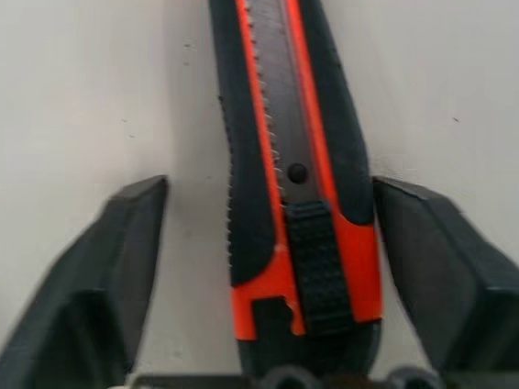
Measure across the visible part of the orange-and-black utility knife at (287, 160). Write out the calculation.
Actual size: about 3.3 cm
Edge pixels: (231, 165), (365, 154)
Size in the image = sqrt((365 - 231)^2 + (165 - 154)^2) = 134 px
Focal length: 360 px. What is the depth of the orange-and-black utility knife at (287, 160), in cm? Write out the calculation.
Distance from the camera = focal length * actual size / size in the image = 360 * 3.3 / 134 = 8.9 cm
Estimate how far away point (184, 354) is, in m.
0.094
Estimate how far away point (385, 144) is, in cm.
10.7
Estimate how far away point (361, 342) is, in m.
0.082
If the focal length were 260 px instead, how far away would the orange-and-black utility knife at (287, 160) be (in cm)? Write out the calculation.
Distance from the camera = focal length * actual size / size in the image = 260 * 3.3 / 134 = 6.4 cm
